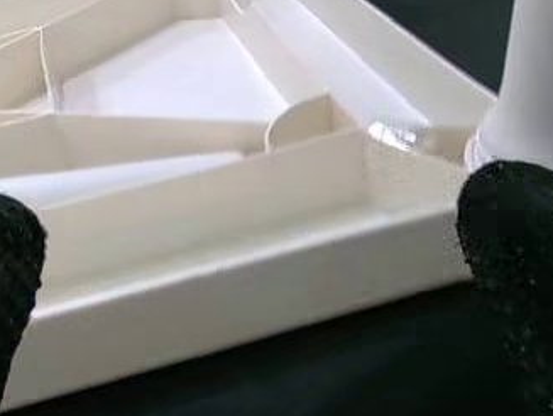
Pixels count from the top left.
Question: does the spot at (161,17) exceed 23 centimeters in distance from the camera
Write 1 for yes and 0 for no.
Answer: 1

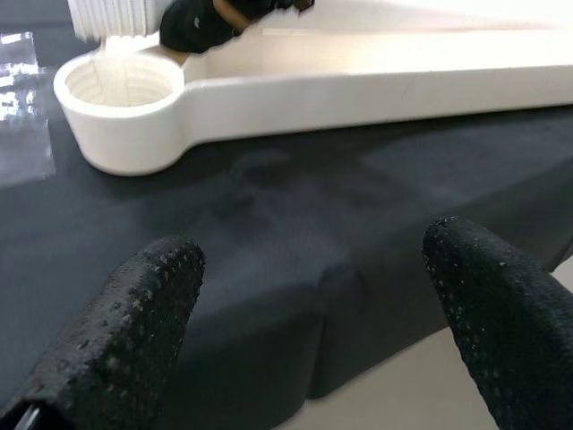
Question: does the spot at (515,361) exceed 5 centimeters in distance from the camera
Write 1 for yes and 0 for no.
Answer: 1

